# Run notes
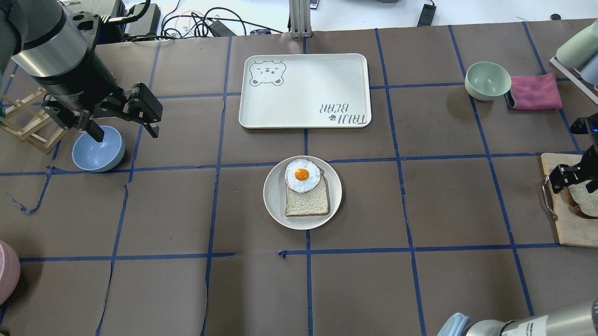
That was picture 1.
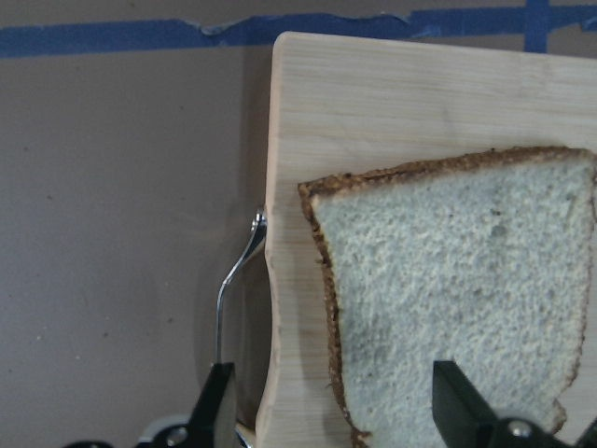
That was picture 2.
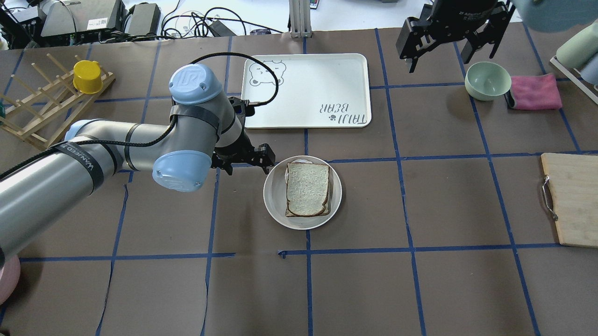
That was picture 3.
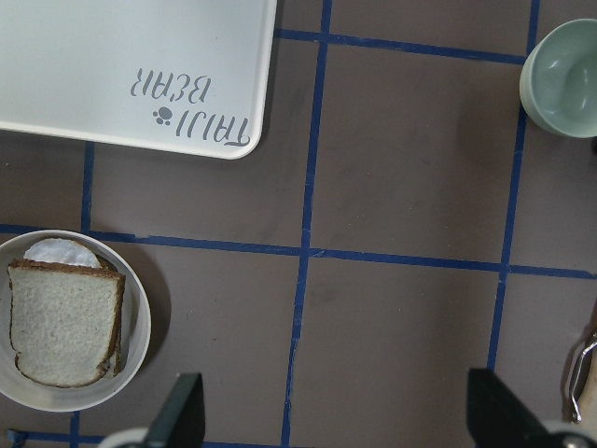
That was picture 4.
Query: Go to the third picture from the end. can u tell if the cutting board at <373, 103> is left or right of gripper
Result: Right.
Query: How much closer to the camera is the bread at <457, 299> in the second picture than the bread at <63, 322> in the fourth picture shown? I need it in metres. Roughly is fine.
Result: 0.29 m.
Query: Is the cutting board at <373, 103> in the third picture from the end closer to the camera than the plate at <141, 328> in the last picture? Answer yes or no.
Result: Yes.
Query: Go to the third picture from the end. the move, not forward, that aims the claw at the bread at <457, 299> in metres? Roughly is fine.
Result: Right by 0.05 m and up by 0.03 m.
